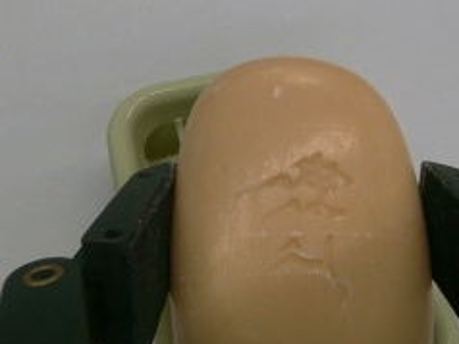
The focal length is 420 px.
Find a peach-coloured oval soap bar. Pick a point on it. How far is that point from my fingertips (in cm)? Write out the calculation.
Where the fingertips would meet: pixel (290, 196), depth ≈ 11.4 cm
Peach-coloured oval soap bar: pixel (301, 269), depth ≈ 7.4 cm
Ahead = object depth − fingertip depth = 7.4 − 11.4 = -4.0 cm
Right of the fingertips ≈ -0.1 cm
Down from the fingertips ≈ 1.0 cm
Distance = √(ahead² + right² + down²) = √((-4.0)² + (-0.1)² + 1.0²) = 4.1 cm
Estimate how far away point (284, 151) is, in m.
0.082
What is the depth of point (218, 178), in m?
0.082
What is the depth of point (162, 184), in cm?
8.7
